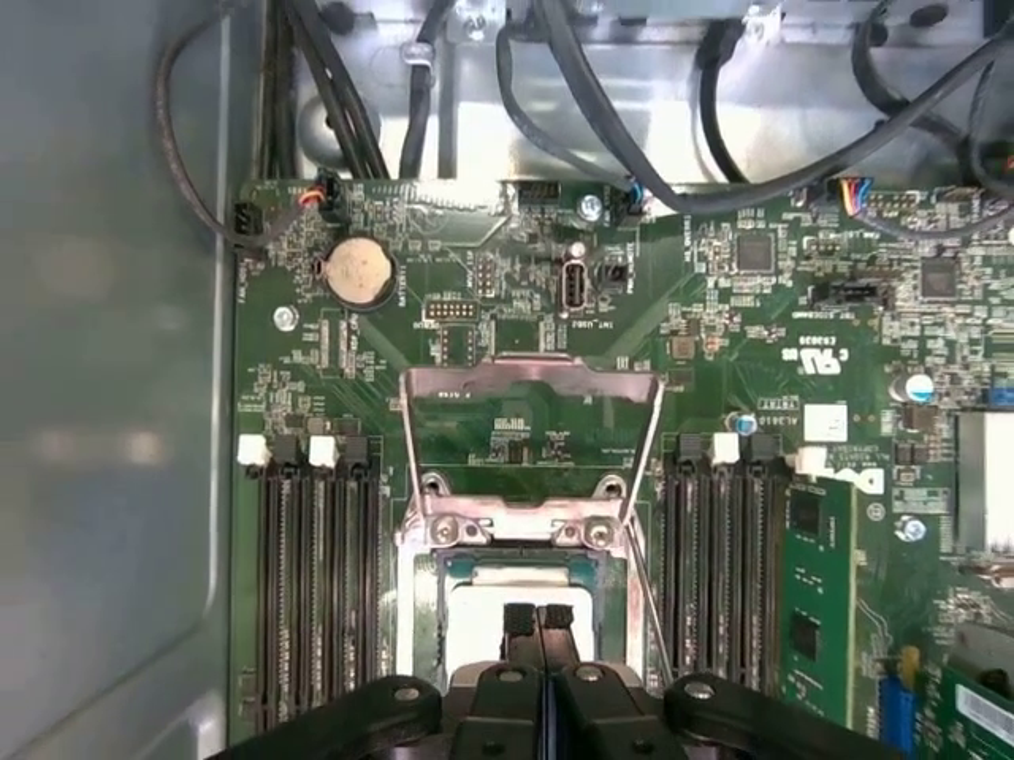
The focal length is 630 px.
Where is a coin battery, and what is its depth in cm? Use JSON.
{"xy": [360, 273], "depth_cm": 19.0}
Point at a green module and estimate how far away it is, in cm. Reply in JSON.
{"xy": [818, 585], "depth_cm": 17.0}
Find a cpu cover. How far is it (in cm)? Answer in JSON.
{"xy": [533, 372], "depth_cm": 19.2}
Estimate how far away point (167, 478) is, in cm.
16.4
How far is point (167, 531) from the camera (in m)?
0.164
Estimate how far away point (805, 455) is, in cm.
17.2
